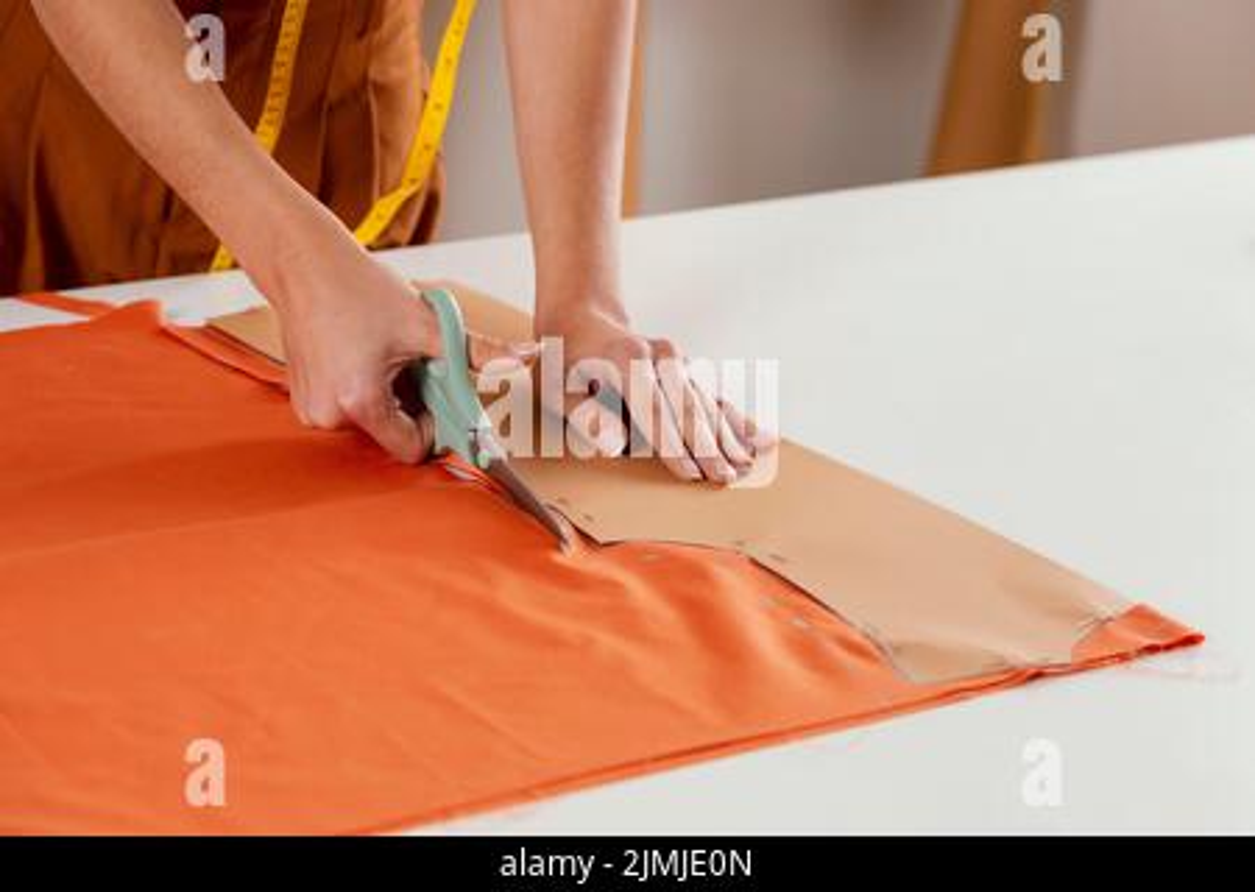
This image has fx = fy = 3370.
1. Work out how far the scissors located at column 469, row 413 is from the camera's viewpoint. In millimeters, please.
1934 mm
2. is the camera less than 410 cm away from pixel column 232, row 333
yes
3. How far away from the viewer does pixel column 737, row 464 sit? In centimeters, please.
198.3 cm
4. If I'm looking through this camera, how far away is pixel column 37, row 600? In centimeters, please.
174.7 cm
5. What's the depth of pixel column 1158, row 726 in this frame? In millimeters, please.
1681 mm
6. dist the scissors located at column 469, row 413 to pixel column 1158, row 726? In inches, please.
18.3 in
